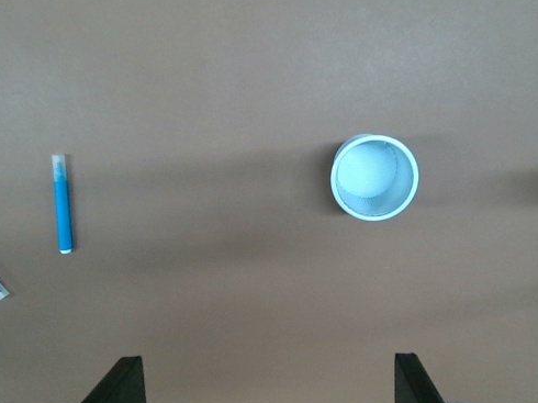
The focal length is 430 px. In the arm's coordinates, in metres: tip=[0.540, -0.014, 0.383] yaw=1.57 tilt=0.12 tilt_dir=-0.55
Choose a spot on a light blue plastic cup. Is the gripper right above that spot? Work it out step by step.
Light blue plastic cup: at (373, 176)
Where the gripper would land: (305, 188)
Offset right in the picture: about 0.086 m
Offset up in the picture: about 0.016 m
Picture right, in the arm's axes = (cos(yaw), sin(yaw)) = (cos(1.57), sin(1.57)) = (0.001, 1.000)
Picture up, in the arm's axes = (-sin(yaw), cos(yaw)) = (-1.000, 0.001)
Move = offset right * picture right + offset up * picture up = 0.086 * (0.001, 1.000) + 0.016 * (-1.000, 0.001) = (-0.016, 0.086) m
New position = tip + move = (0.540, -0.014) + (-0.016, 0.086) = (0.524, 0.072) m
Distance to move = sqrt((-0.016)^2 + 0.086^2) = 0.087 m
Lined up (within 0.02 m)? 0.087 >= 0.02, so no
